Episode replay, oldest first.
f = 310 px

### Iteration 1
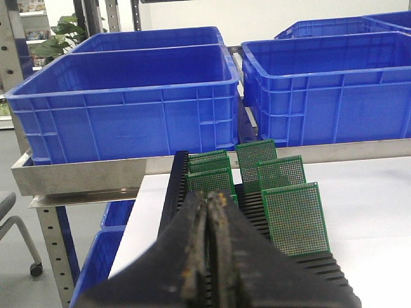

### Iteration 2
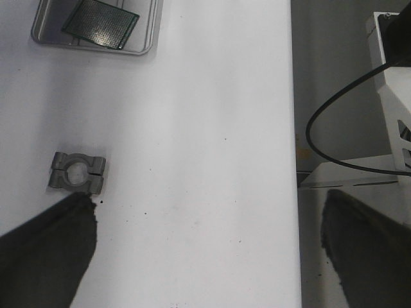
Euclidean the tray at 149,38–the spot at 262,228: 26.5 cm
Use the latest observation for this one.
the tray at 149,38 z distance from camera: 39.8 cm
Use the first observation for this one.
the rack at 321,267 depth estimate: 32.0 cm
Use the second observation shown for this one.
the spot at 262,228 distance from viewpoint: 33.6 cm
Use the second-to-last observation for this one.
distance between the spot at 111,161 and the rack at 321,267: 43.1 cm
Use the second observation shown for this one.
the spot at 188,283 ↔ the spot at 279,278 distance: 9.2 cm
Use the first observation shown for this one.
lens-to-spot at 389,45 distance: 84.4 cm
